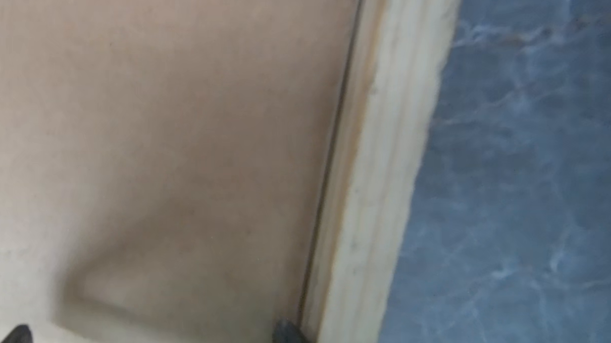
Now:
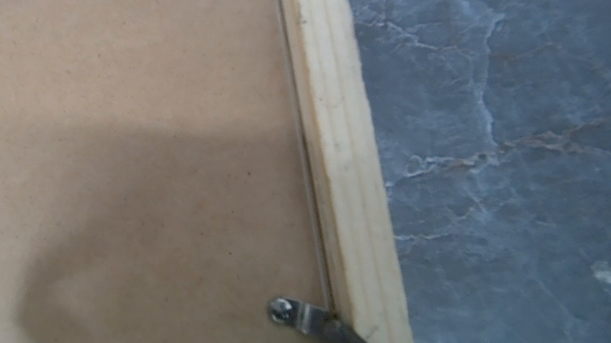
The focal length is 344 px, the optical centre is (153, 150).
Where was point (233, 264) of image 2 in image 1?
[216, 124]
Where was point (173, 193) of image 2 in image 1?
[158, 33]
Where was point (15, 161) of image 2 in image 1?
out of view
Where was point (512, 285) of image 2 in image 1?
[522, 184]
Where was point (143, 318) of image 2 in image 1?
[110, 170]
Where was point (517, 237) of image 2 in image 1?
[550, 134]
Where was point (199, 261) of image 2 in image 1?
[178, 116]
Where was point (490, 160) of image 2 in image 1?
[554, 38]
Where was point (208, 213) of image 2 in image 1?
[196, 61]
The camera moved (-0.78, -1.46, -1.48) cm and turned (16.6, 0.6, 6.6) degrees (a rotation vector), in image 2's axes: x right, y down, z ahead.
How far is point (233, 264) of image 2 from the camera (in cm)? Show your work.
Same point in image 1: (216, 124)
Lens distortion: small, but non-square pixels can throw off triangulation
Depth ≈ 10.4 cm
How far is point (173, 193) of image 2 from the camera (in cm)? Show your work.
Same point in image 1: (158, 33)
Lens distortion: small, but non-square pixels can throw off triangulation
Depth ≈ 10.8 cm
